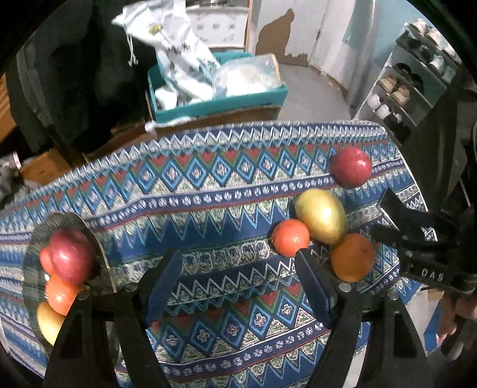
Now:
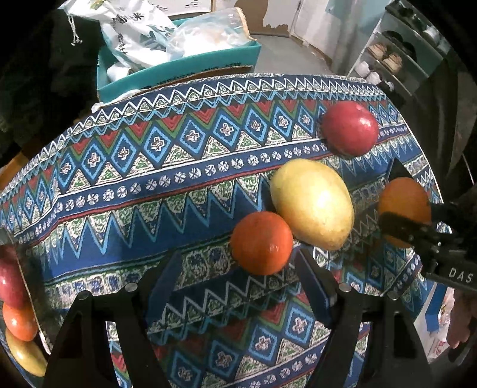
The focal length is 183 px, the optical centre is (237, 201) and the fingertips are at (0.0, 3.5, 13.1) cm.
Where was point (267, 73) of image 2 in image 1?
[295, 121]
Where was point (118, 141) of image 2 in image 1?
[191, 163]
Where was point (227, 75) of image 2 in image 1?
[267, 122]
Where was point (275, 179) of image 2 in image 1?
[298, 201]
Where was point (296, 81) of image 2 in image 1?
[316, 128]
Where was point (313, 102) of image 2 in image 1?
[327, 145]
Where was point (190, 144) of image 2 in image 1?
[244, 173]
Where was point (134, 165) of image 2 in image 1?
[205, 183]
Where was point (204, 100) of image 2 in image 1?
[253, 142]
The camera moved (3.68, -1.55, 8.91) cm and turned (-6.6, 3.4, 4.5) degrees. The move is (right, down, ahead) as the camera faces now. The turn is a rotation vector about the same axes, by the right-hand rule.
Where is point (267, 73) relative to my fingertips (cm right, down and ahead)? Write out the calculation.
Same point in image 1: (295, 121)
Lens distortion: too large to triangulate
Depth by eye ≈ 20.6 cm
Right of the camera ≈ 4.2 cm
Down from the camera ≈ -17.7 cm
From the fingertips = (right, down, depth) - fingertips = (4.2, -17.7, 20.6) - (0.0, 3.5, 13.1) = (4.2, -21.2, 7.5) cm
Would closing now pinch that exact spot? no
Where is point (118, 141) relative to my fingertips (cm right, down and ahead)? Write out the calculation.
Same point in image 1: (191, 163)
Lens distortion: too large to triangulate
Depth by eye ≈ 15.1 cm
Right of the camera ≈ -12.1 cm
Down from the camera ≈ -6.1 cm
From the fingertips = (right, down, depth) - fingertips = (-12.1, -6.1, 15.1) - (0.0, 3.5, 13.1) = (-12.1, -9.6, 2.0) cm
Would closing now pinch that exact spot? no
